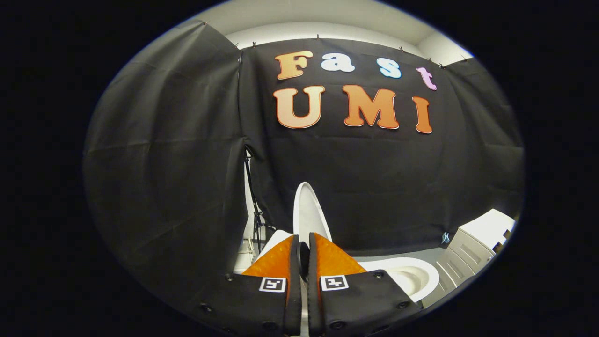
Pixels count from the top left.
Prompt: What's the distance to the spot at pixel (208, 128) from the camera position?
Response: About 75.2 centimetres

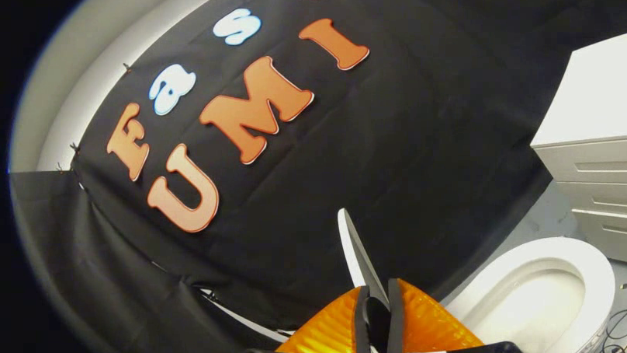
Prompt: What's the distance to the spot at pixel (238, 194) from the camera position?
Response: About 103.2 centimetres

